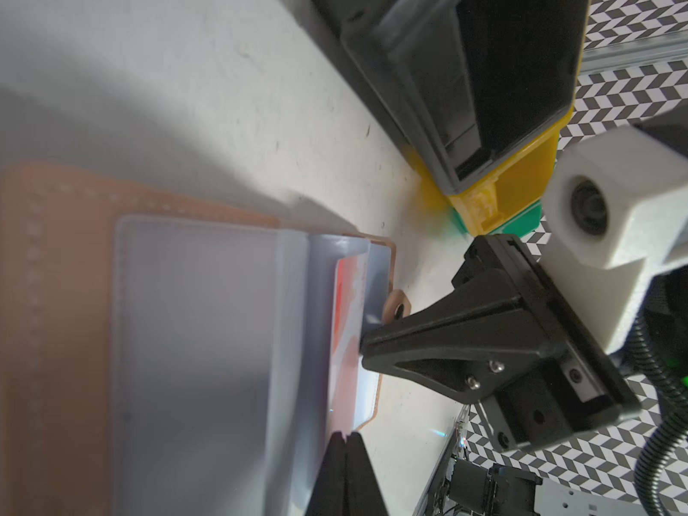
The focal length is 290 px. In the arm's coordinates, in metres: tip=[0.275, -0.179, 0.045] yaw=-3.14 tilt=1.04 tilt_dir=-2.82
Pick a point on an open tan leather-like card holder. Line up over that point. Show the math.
Open tan leather-like card holder: pixel (44, 311)
Spot straight below the gripper: (279, 413)
Offset right in the picture ~ -0.057 m
Offset up in the picture ~ 0.053 m
Picture right, in the arm's axes = (cos(yaw), sin(yaw)) = (cos(-3.14), sin(-3.14)) = (-1.000, -0.002)
Picture up, in the arm's axes = (-sin(yaw), cos(yaw)) = (0.002, -1.000)
Move = offset right * picture right + offset up * picture up = -0.057 * (-1.000, -0.002) + 0.053 * (0.002, -1.000) = (0.057, -0.053) m
Target = tip + move = (0.275, -0.179) + (0.057, -0.053) = (0.332, -0.232) m
Length of the move = sqrt(0.057**2 + (-0.053)**2) = 0.078 m
Lined up before the move (within 0.02 m)? 0.078 >= 0.02, so no
